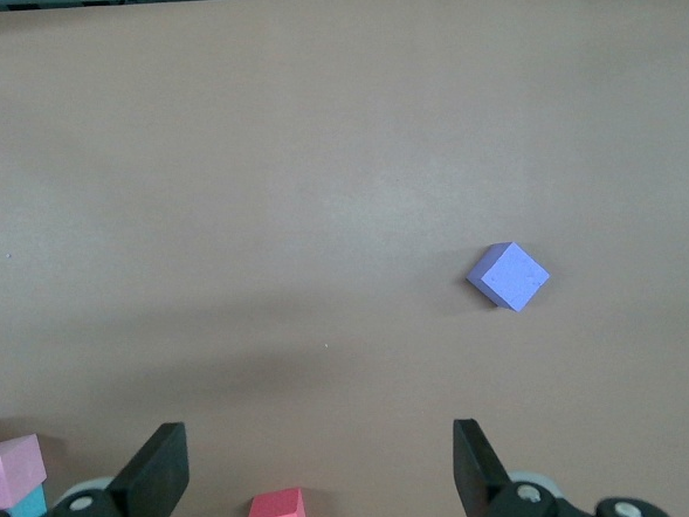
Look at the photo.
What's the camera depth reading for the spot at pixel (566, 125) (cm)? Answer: 58.3
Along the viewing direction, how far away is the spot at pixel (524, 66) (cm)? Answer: 58.1
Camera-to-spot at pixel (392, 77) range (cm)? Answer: 57.8
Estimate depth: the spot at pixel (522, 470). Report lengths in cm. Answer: 58.4
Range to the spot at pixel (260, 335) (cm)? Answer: 58.0
